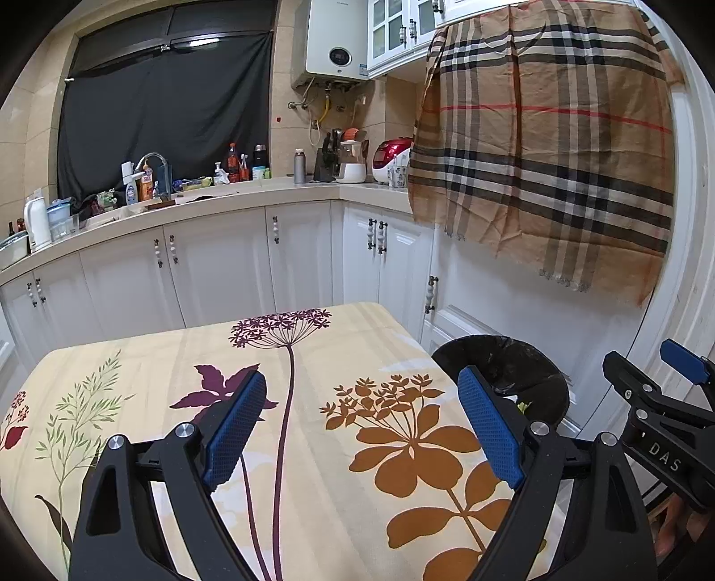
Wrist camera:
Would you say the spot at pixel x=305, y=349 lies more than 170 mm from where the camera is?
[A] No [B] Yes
B
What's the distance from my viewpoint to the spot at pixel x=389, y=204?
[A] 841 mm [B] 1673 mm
A
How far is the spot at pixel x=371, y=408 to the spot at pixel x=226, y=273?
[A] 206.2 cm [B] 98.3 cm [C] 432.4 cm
B
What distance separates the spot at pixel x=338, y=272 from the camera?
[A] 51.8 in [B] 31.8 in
A
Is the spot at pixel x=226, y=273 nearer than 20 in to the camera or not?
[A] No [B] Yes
A
